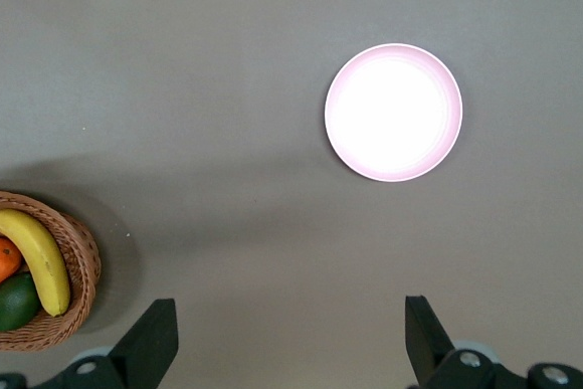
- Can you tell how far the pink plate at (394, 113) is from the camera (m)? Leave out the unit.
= 0.574
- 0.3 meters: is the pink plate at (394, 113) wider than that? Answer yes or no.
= no
